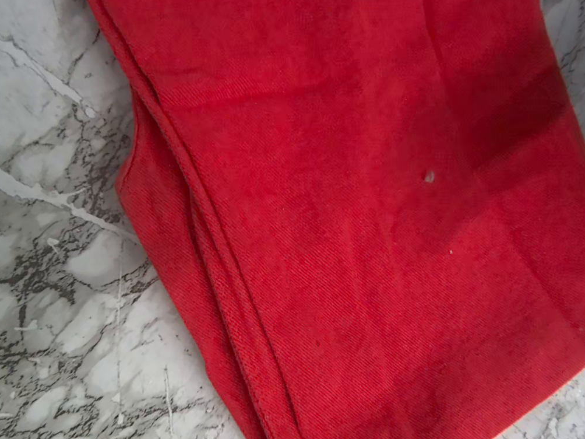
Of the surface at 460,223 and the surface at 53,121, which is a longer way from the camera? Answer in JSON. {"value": "surface at 460,223"}
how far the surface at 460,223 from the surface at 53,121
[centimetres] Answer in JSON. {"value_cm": 21.7}
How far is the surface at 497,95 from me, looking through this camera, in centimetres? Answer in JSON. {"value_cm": 24.3}
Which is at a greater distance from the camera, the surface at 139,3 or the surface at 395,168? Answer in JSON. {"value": "surface at 395,168"}
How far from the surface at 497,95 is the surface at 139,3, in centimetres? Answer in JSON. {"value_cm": 19.3}
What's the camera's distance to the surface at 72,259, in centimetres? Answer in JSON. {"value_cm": 17.3}
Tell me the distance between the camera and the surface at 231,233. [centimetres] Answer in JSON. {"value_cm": 17.5}
